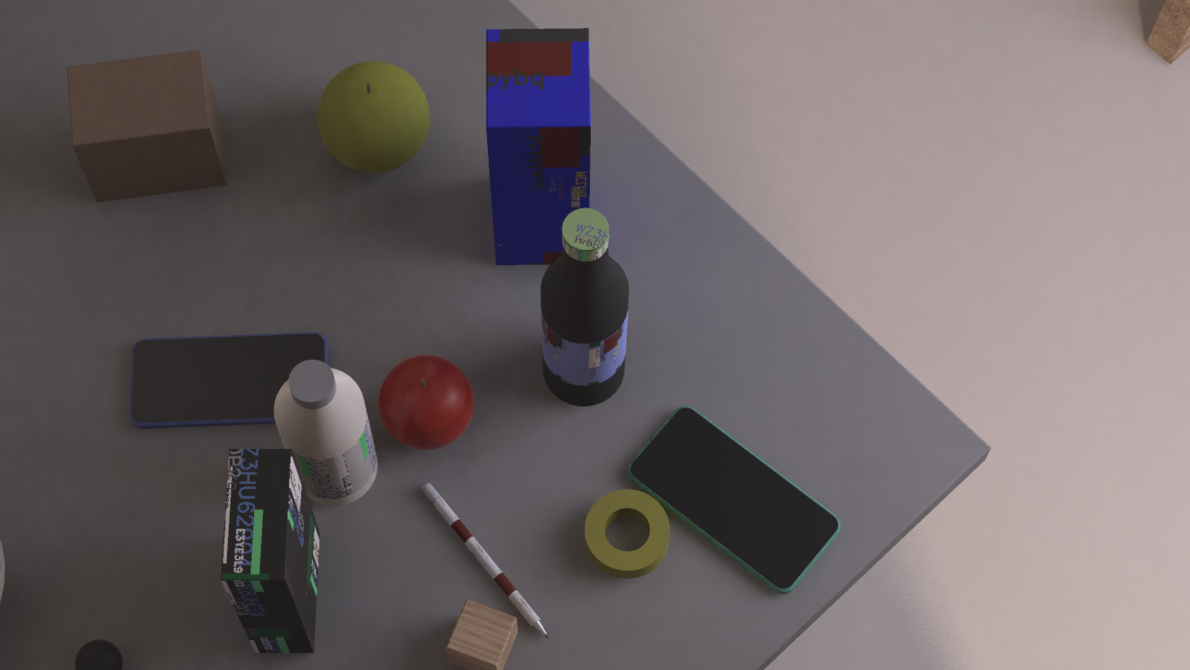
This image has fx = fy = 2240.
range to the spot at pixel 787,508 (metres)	1.59
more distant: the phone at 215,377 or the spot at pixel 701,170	spot at pixel 701,170
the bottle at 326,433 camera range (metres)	1.48
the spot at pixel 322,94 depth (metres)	1.66
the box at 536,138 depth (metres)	1.49
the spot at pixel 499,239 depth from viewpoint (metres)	1.63
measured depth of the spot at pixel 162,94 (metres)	1.62
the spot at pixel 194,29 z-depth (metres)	1.75
